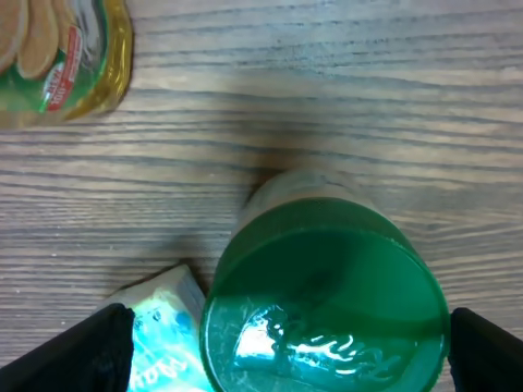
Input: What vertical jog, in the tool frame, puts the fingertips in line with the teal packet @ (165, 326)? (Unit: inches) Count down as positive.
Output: 1.6
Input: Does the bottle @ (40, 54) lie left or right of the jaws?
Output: left
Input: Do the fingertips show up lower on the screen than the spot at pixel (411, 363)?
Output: No
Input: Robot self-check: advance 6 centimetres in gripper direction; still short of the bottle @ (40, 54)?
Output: No
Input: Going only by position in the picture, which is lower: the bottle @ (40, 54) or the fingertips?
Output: The fingertips
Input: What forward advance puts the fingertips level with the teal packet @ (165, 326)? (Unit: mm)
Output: 40
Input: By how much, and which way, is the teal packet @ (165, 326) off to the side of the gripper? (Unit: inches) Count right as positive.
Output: -2.2
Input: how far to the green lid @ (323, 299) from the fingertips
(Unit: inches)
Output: 0.6
